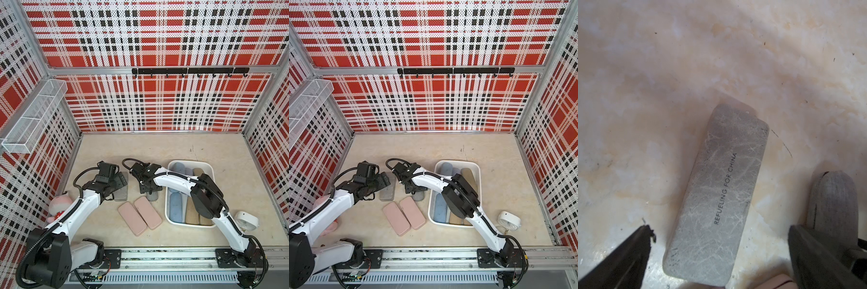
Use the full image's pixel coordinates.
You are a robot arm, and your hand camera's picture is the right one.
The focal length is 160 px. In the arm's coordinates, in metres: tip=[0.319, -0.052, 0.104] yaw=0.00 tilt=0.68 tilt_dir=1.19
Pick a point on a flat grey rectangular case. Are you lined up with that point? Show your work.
Flat grey rectangular case: pixel (719, 190)
Going straight down, the gripper lands at: (699, 211)
Gap right in the picture ≈ 0.019 m
Gap up in the picture ≈ 0.016 m
Picture right, in the arm's axes = (cos(yaw), sin(yaw)) = (cos(0.00), sin(0.00)) = (1.000, 0.000)
Picture up, in the arm's axes = (-sin(yaw), cos(yaw)) = (0.000, 1.000)
Move = gap right * picture right + gap up * picture up = 0.019 * (1.000, 0.000) + 0.016 * (0.000, 1.000) = (0.019, 0.016) m
Target = tip + move = (0.319, -0.052) + (0.019, 0.016) = (0.338, -0.036) m
Distance to move = sqrt(0.019^2 + 0.016^2) = 0.025 m
Lined up (within 0.02 m)? 0.025 >= 0.02, so no
